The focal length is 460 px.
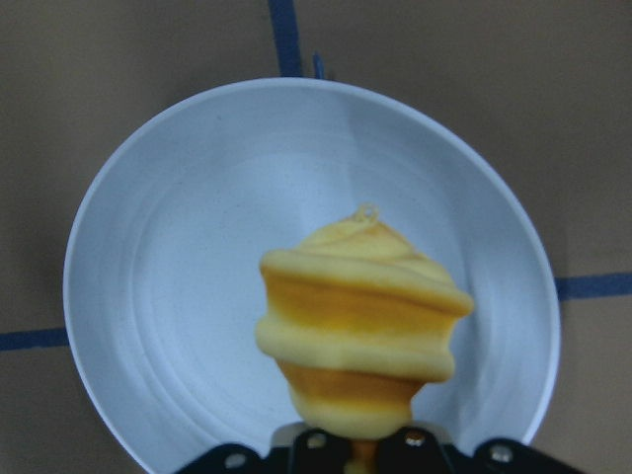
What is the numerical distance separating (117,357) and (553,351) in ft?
0.613

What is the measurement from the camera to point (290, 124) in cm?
17.8

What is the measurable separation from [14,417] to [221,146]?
0.672 feet

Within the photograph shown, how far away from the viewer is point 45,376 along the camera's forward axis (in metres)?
0.247

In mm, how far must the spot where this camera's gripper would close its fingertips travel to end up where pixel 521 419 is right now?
71

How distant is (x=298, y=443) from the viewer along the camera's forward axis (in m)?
0.112

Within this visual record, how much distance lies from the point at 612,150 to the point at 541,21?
0.180ft

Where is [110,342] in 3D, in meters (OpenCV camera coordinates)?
(-0.096, 0.049, 0.213)

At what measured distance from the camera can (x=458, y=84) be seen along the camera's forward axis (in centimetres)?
17.6

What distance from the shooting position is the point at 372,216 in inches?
7.00

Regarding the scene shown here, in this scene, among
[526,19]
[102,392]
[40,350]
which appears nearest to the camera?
[526,19]

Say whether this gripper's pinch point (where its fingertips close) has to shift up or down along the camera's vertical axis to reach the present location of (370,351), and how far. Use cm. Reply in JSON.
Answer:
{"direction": "up", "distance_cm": 3.1}

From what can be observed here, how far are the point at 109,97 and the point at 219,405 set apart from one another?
15.2cm

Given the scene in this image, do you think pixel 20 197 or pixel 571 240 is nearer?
pixel 571 240

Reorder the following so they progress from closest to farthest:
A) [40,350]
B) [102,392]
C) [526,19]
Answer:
1. [526,19]
2. [102,392]
3. [40,350]

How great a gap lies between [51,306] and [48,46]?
0.412 feet

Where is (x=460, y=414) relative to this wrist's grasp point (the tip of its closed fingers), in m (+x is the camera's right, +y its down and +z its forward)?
(0.051, 0.020, 0.041)

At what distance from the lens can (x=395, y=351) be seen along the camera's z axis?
10.8cm

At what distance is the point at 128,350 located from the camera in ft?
0.715

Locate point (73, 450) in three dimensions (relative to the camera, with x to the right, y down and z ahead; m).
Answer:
(-0.137, 0.120, 0.256)

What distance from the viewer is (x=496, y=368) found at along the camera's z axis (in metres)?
0.188

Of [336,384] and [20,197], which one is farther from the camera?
[20,197]

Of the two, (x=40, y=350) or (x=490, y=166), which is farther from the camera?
(x=40, y=350)

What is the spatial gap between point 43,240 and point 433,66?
19.8 cm

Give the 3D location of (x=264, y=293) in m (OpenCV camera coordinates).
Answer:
(-0.024, 0.026, 0.208)

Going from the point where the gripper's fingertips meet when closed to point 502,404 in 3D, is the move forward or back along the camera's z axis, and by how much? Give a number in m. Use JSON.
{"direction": "forward", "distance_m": 0.025}

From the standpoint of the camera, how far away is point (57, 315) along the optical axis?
23.6 cm
